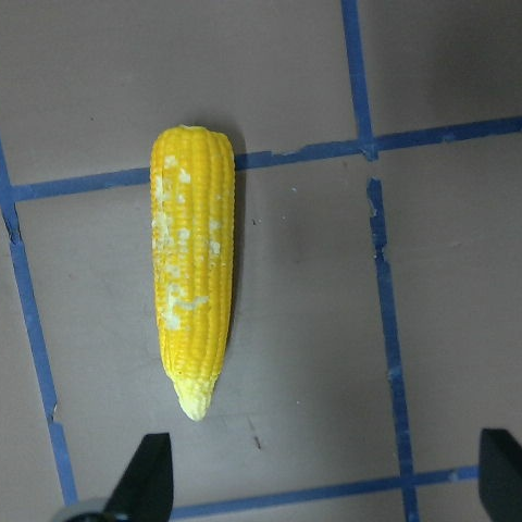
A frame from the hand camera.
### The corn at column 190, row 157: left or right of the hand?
left

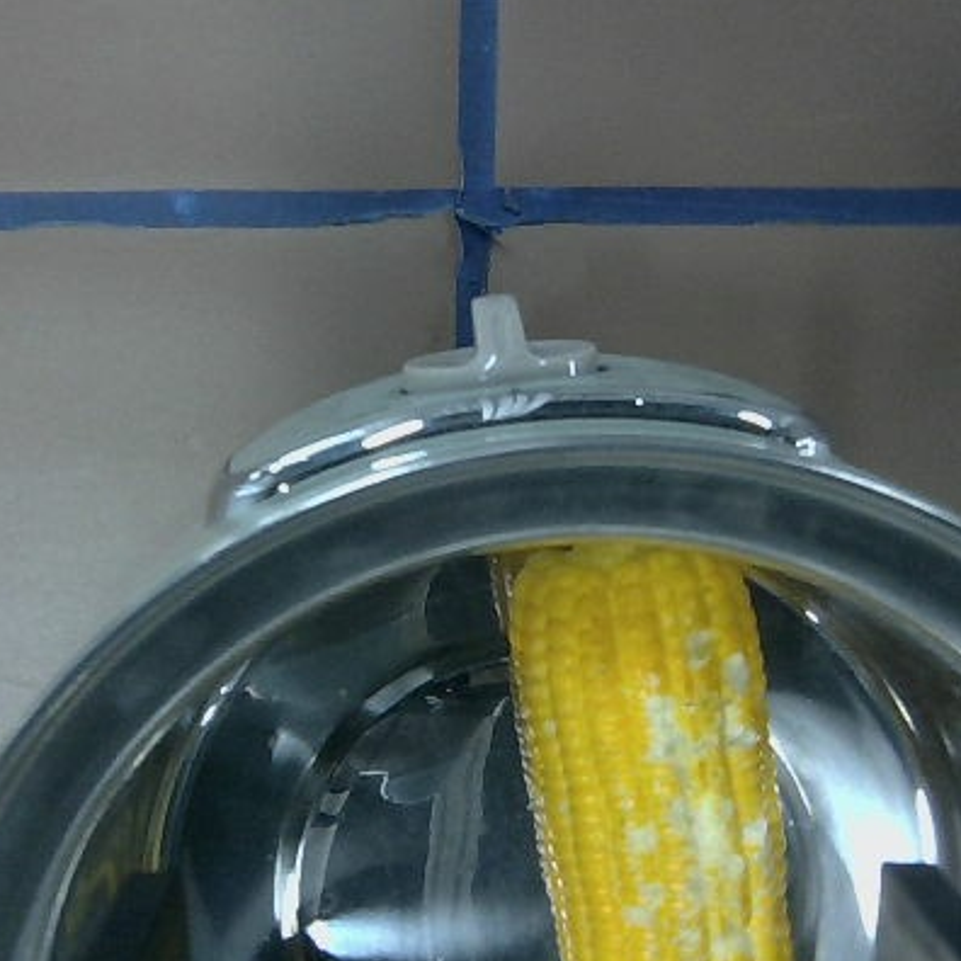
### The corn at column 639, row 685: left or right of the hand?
right

